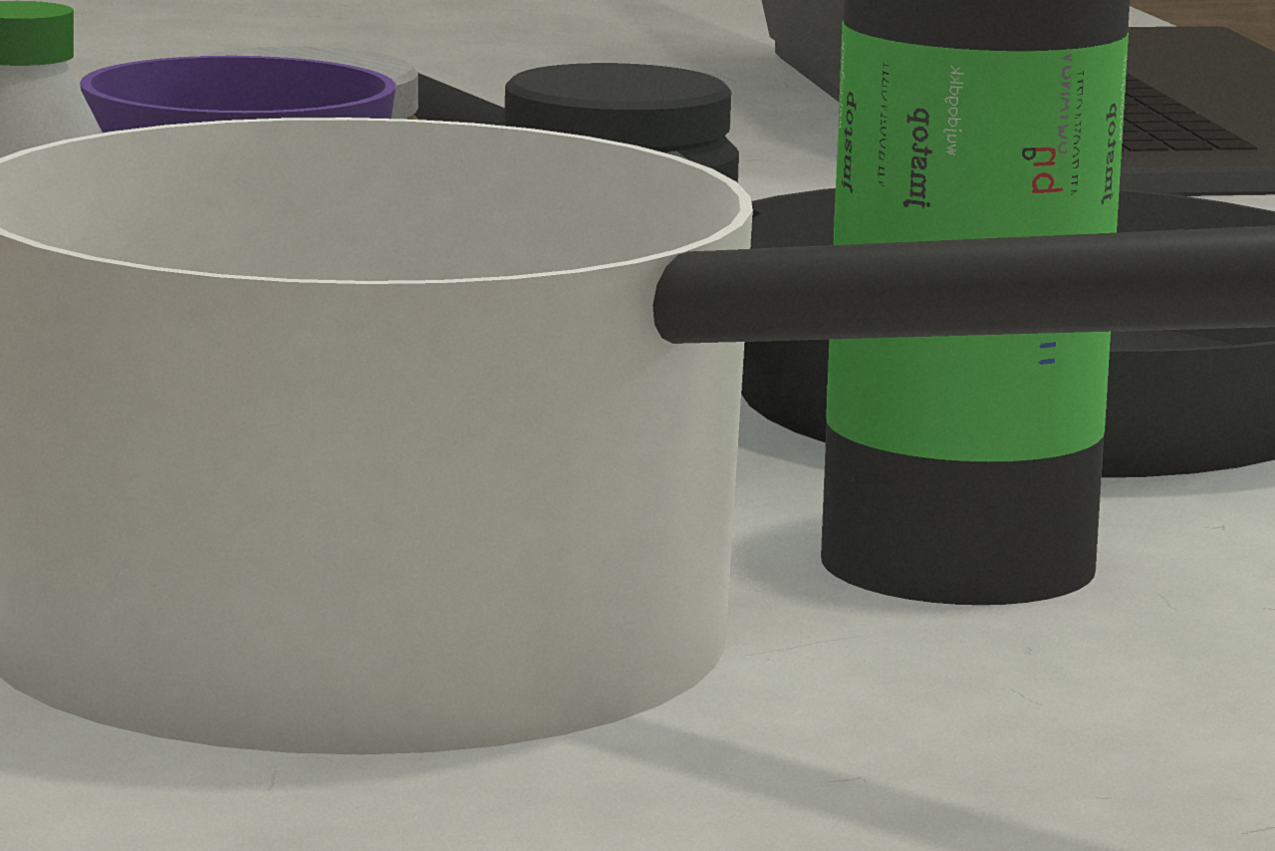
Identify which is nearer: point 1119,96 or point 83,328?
point 83,328

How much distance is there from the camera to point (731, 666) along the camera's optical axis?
3.378 ft

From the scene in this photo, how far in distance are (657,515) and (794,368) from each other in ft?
0.820

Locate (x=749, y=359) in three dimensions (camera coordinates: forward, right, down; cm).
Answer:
(124.6, 3.4, -2.0)

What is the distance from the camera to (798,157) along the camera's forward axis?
1.666 meters

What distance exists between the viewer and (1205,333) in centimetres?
136.7

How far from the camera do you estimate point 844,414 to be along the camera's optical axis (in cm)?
109.3

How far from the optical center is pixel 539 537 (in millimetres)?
957

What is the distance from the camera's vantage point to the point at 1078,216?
1.066m

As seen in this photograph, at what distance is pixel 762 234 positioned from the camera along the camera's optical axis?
1.357m

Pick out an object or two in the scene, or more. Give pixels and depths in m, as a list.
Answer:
- pot (432, 423): 0.938 m

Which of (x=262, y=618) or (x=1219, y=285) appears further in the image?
(x=262, y=618)

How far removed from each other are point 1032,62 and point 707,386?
133 mm

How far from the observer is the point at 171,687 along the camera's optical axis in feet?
3.153

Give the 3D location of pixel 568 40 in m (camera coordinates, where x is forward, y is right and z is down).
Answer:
(1.924, -0.033, -0.183)

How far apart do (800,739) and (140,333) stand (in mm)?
186

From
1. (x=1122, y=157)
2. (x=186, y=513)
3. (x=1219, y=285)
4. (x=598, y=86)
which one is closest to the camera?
(x=1219, y=285)

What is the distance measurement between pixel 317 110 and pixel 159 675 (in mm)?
230
